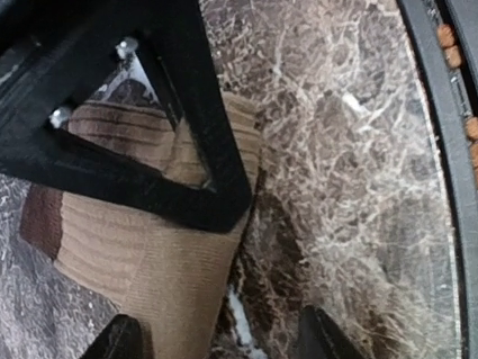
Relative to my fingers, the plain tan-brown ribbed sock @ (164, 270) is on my left.
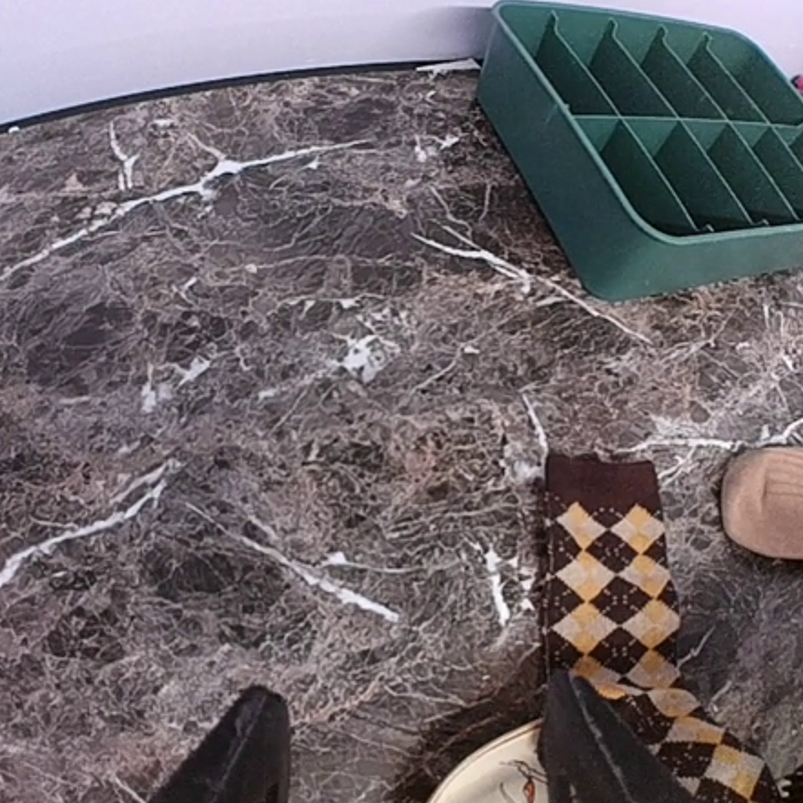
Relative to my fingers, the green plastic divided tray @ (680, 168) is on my right.
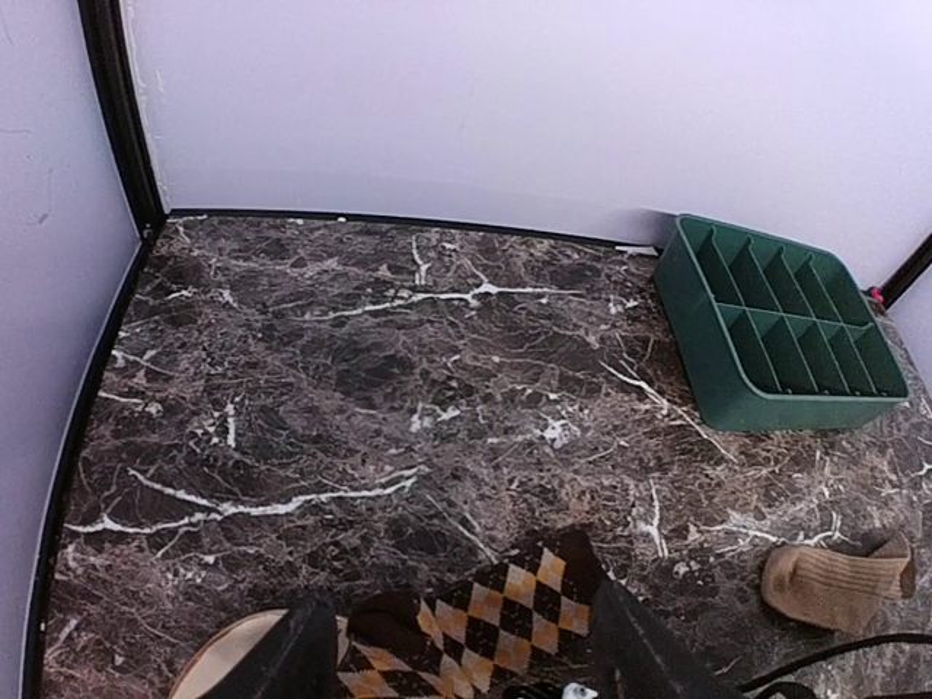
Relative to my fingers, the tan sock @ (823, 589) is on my right.
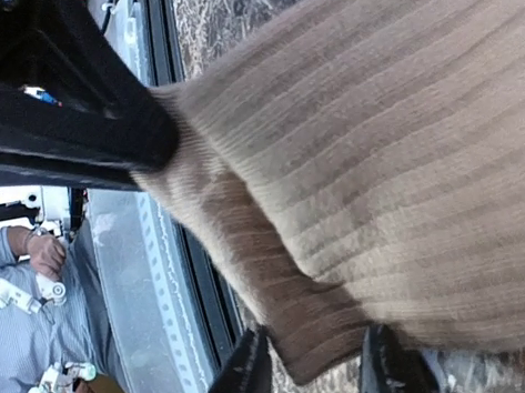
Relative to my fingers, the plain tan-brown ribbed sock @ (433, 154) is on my right.
